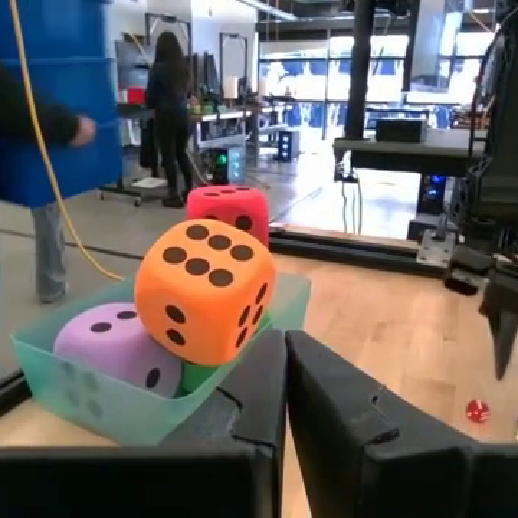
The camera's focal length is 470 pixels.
**Question:** Wider than 4 cm? I mean the orange die at (206, 271). Return a boolean.
**Answer:** True

**Question:** Let me know the depth of the light purple die at (104, 340). I need it in centimeters.
**Answer:** Approx. 36.1 cm

**Question:** How far off is the orange die at (206, 271) from whoever took this picture, in centimeters?
**Answer:** Approx. 31.2 cm

